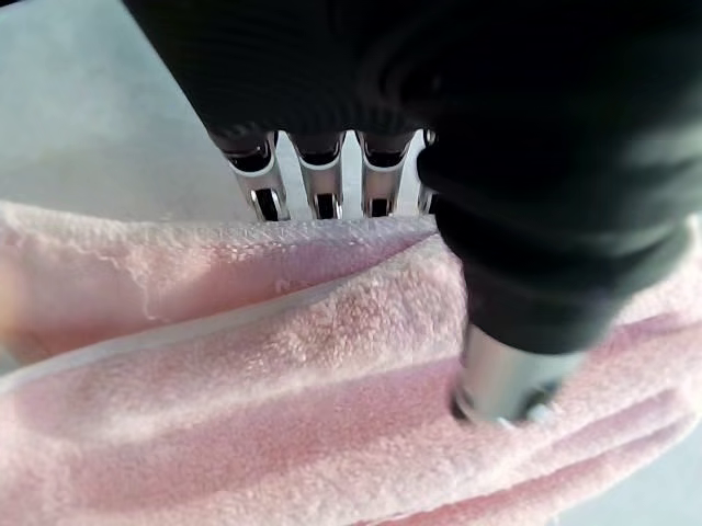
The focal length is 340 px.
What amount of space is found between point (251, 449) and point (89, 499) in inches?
2.76

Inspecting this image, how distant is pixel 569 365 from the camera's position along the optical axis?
0.074m

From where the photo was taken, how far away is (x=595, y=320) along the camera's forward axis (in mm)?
62

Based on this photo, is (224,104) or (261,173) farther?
(261,173)

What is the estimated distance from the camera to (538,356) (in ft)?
0.232

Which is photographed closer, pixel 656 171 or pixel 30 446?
pixel 656 171

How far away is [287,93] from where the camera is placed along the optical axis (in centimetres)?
6.4

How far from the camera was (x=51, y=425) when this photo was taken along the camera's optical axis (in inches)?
5.33

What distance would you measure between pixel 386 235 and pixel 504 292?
68 millimetres

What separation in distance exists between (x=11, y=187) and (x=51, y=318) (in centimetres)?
7.6

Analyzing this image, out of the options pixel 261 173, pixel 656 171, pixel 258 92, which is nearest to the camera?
pixel 656 171

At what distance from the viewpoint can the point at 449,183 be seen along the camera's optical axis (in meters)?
0.063

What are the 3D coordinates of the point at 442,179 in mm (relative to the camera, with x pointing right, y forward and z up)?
(15, 63, 20)

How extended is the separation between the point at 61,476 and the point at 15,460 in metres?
0.019

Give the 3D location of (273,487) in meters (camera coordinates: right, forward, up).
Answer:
(-0.034, 0.133, -0.078)

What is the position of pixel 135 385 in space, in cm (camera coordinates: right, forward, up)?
(-8.4, 12.8, -3.7)

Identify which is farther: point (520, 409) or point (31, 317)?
point (31, 317)

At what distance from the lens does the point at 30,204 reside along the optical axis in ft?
0.530

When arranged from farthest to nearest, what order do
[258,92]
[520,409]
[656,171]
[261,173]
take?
[261,173]
[520,409]
[258,92]
[656,171]

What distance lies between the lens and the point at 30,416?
0.134m

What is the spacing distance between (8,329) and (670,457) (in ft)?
1.081

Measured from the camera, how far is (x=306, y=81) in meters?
0.061

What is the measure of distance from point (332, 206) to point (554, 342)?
8.9 centimetres
